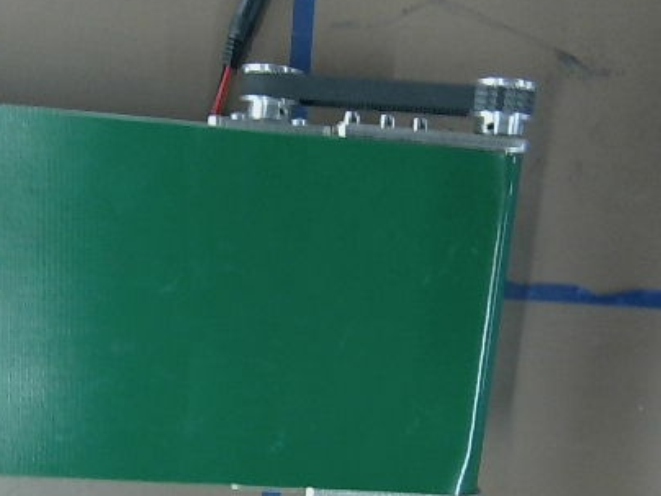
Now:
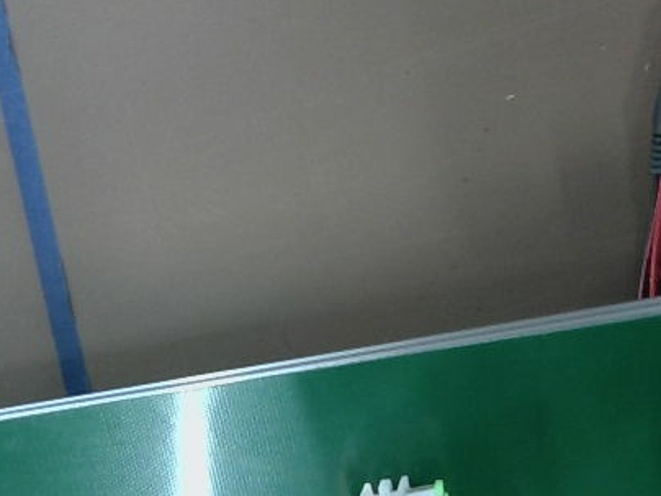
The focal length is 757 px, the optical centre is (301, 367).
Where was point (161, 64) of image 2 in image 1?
out of view
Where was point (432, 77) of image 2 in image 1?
out of view
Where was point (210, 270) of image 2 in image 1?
out of view
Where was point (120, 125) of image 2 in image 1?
out of view
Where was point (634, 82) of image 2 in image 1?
out of view
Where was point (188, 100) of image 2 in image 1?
out of view
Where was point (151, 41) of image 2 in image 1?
out of view
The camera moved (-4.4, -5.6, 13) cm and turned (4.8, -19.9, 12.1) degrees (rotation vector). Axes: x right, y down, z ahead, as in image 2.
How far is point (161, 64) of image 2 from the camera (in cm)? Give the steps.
In image 1: out of view, so can't triangulate
Depth ≈ 25.6 cm
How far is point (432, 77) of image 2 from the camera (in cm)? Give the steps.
In image 1: out of view, so can't triangulate
Depth ≈ 23.9 cm
